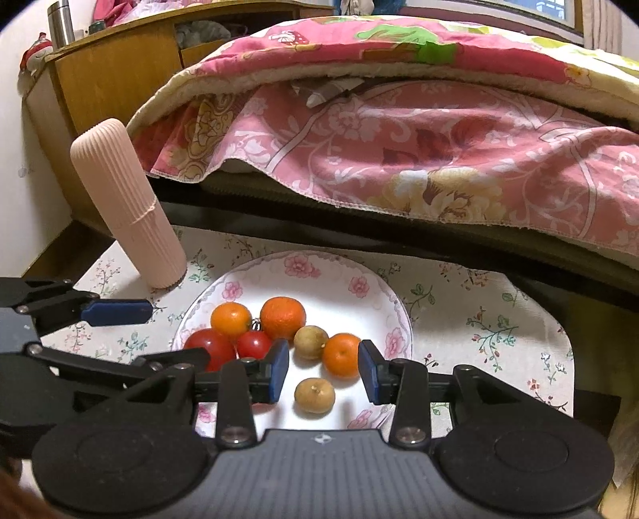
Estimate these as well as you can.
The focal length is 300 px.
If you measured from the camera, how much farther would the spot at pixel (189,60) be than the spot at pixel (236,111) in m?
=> Approx. 0.397 metres
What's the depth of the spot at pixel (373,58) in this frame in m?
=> Approx. 0.173 metres
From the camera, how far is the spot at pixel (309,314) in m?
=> Approx. 0.249 metres
